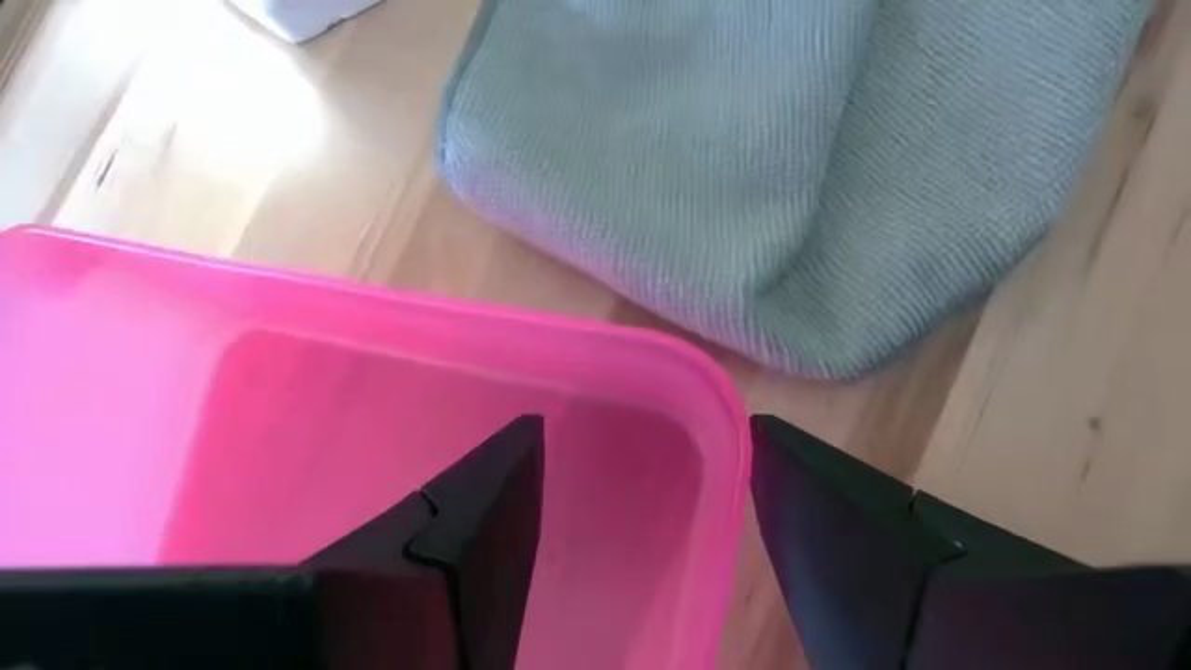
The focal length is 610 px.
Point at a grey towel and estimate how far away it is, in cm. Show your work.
Pixel: (791, 160)
Opposite edges: (454, 188), (1067, 188)
Size in the image = 1067 - 454 = 613 px
True size ≈ 16.3 cm
Depth = focal length × true size / size in the image = 610 × 16.3 / 613 = 16.2 cm
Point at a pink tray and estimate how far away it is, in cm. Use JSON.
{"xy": [237, 401], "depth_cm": 19.5}
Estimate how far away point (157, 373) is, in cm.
19.3
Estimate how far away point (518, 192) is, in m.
0.17
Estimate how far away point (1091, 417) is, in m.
0.14
